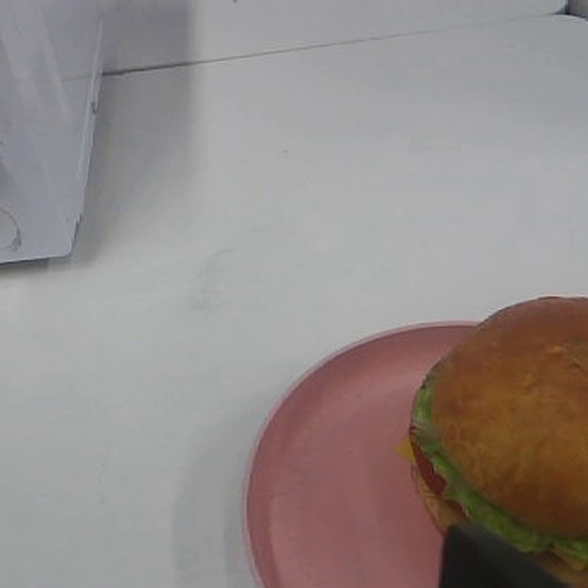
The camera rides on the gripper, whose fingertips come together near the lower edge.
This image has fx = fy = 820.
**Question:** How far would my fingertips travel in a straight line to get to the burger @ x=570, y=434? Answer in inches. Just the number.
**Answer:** 8.9

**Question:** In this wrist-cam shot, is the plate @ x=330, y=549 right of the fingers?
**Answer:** yes

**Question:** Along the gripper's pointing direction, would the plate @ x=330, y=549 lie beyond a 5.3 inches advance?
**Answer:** yes

